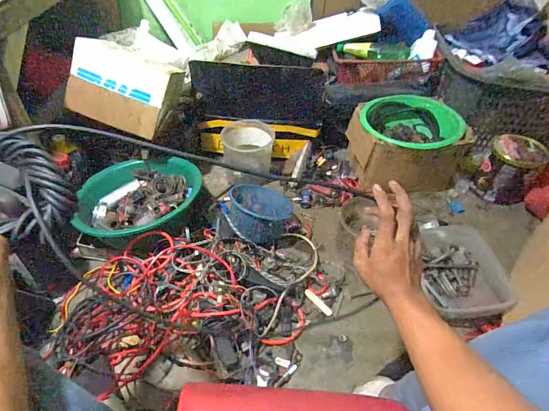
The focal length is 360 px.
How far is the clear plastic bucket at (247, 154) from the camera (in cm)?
118.7
